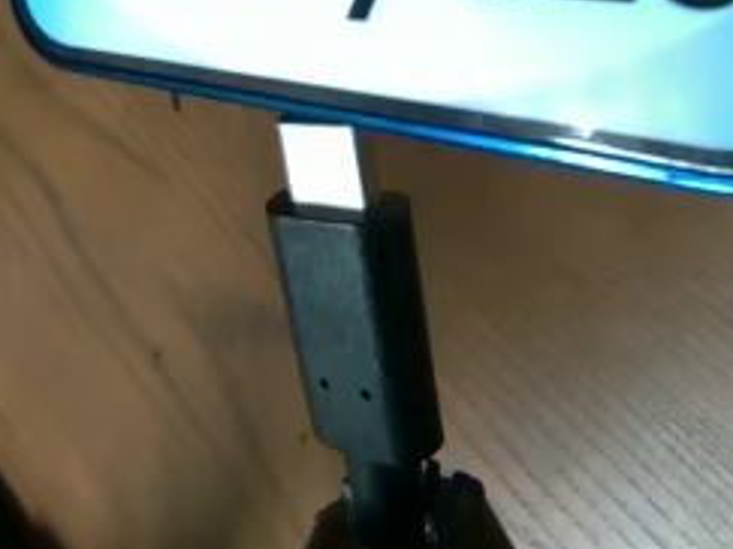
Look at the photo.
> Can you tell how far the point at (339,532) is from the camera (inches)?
3.3
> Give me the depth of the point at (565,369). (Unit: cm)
33.8
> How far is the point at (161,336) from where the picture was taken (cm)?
46.1
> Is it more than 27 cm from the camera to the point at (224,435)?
Yes.
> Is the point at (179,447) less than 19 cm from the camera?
No.
